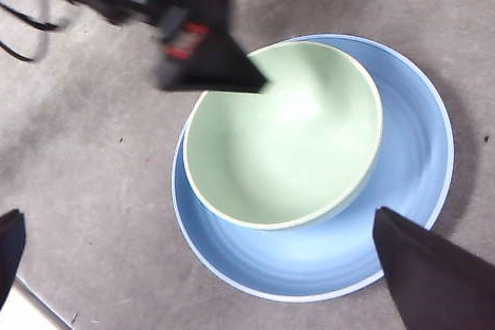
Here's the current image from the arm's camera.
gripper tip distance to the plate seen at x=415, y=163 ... 23.8 cm
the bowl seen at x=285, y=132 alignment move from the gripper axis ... right by 6.7 cm and down by 7.7 cm
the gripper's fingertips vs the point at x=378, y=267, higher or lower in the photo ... higher
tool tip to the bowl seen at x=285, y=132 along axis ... 23.1 cm
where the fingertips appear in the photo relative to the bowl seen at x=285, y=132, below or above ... below
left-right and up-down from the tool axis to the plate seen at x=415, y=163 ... right by 14.2 cm and down by 7.5 cm
